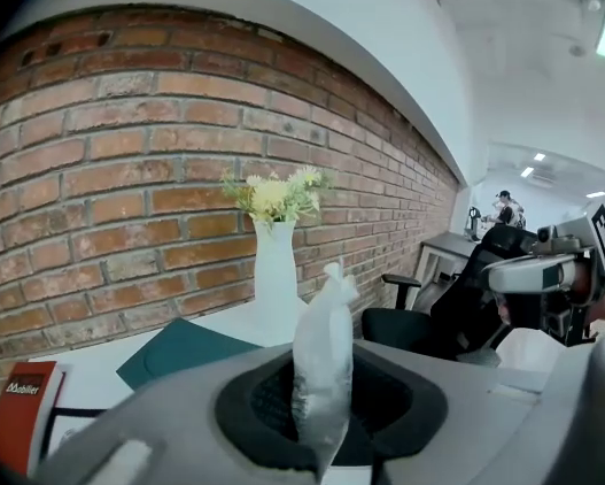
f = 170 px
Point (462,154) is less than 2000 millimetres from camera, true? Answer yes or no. yes
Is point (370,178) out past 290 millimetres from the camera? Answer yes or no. yes
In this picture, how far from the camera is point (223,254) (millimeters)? It's about 392 millimetres away.
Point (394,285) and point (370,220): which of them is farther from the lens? Farther: point (394,285)
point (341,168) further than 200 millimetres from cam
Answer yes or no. yes
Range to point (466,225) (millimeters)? 1821 millimetres.
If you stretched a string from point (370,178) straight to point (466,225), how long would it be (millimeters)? That's roughly 2353 millimetres.
